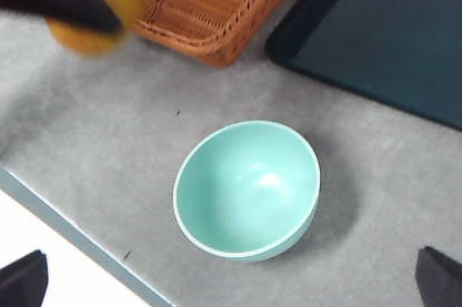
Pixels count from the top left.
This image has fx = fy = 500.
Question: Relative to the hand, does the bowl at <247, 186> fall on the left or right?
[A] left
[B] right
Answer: B

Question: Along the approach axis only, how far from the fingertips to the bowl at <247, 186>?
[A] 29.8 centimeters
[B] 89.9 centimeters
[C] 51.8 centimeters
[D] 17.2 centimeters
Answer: A

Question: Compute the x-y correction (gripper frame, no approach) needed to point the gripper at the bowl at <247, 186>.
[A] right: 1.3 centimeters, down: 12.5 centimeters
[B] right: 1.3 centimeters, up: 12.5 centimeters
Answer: A

